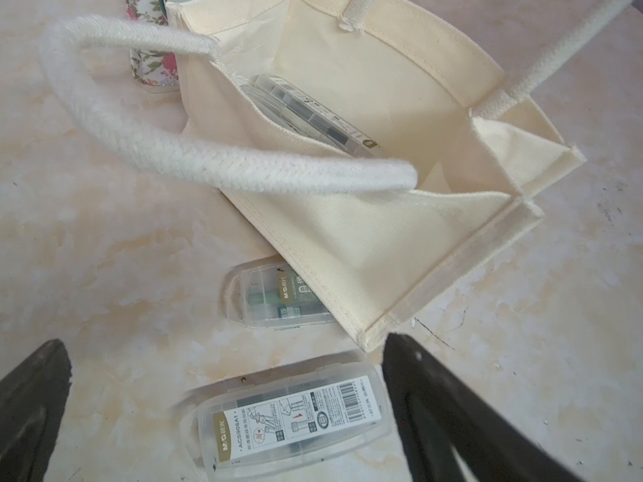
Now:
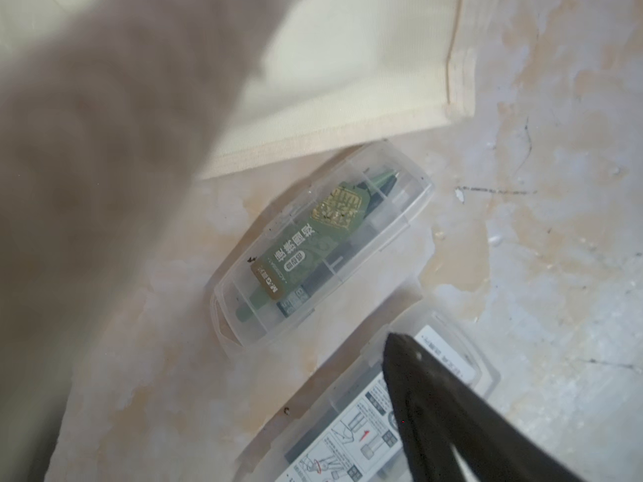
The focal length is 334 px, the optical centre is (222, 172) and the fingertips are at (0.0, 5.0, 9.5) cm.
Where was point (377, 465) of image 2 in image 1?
[296, 438]
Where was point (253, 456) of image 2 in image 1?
[204, 394]
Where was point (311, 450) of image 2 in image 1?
[258, 406]
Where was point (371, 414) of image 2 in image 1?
[308, 406]
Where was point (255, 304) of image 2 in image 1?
[267, 297]
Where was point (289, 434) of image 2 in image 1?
[244, 390]
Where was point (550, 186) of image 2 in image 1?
[462, 351]
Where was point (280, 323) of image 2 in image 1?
[272, 320]
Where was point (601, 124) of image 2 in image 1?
[501, 336]
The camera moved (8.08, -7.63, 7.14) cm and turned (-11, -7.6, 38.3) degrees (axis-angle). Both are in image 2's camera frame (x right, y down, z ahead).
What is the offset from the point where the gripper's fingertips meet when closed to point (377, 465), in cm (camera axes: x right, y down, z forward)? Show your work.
Match in image 1: (296, 438)
Lens distortion: small
With the camera's turn undone = (296, 438) rotated by (11, 7.6, -38.3) degrees = (457, 255)
Parallax in y = 255 - 465 = -210 px
Pixels from centre = 255 - 172 = 83 px
Depth = (focal length * move down - pixels from centre * move ahead) / parallax = (334 * (-7.63) - 83 * 7.14) / (-210) = (-2548.42 - 592.62) / (-210) = -3141.04 / (-210) = 15.0 cm
Right of the camera: about 7.0 cm
Down from the camera: about 12.4 cm
Offset = (right, down, depth) - fingertips = (7.0, 12.4, 15.0) - (0.0, 5.0, 9.5) = (7.0, 7.4, 5.5) cm
Between the fingers? no
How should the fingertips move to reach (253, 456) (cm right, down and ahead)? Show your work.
Match in image 1: (204, 394)
Lens distortion: small
With the camera's turn undone = (204, 394) rotated by (11, 7.6, -38.3) degrees = (357, 273)
Parallax in y = 273 - 456 = -183 px
Pixels from centre = 273 - 172 = 101 px
Depth = (focal length * move down - pixels from centre * move ahead) / parallax = (334 * (-7.63) - 101 * 7.14) / (-183) = (-2548.42 - 721.14) / (-183) = -3269.56 / (-183) = 17.9 cm
Right of the camera: about 1.7 cm
Down from the camera: about 14.3 cm
Offset = (right, down, depth) - fingertips = (1.7, 14.3, 17.9) - (0.0, 5.0, 9.5) = (1.7, 9.3, 8.4) cm
Between the fingers? no
